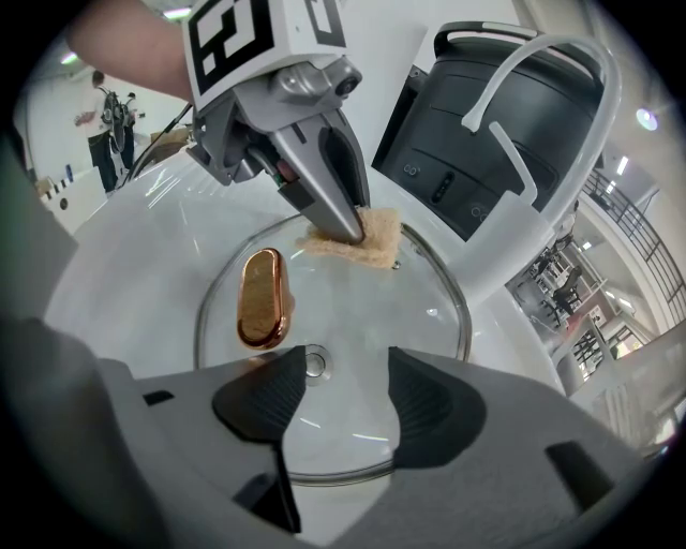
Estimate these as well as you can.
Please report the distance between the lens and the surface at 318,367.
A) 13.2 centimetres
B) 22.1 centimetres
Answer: B)
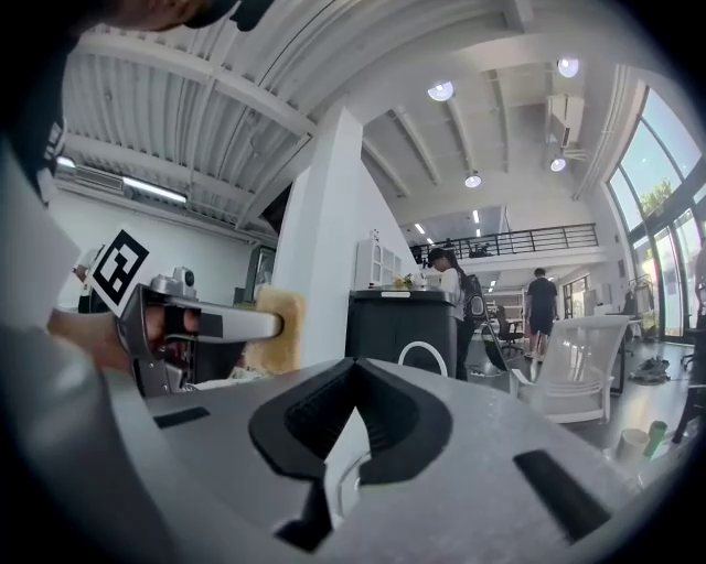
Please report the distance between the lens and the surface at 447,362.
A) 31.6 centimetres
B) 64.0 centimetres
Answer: B)
